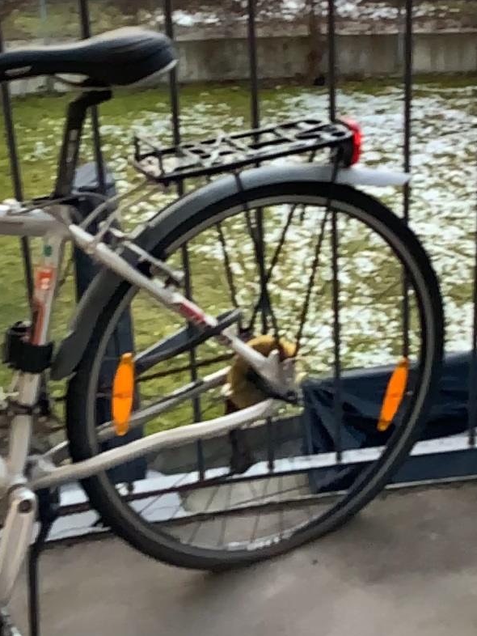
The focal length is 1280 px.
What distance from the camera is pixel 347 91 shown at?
6.69 ft

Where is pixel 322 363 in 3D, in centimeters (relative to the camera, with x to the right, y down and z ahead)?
(15, 8, 222)

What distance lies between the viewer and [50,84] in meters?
1.87

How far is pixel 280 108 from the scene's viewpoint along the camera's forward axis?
2.06 m

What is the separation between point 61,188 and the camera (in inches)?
74.2

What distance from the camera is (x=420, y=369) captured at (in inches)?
88.9

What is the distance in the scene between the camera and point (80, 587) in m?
2.20

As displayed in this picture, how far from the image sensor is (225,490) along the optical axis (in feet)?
7.61

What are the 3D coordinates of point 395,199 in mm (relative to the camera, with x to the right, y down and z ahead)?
(260, -195, 2103)

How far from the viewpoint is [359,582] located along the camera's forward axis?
2165 mm

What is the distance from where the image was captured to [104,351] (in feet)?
6.53

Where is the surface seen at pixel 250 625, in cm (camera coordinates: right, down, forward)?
(2, 48, 210)
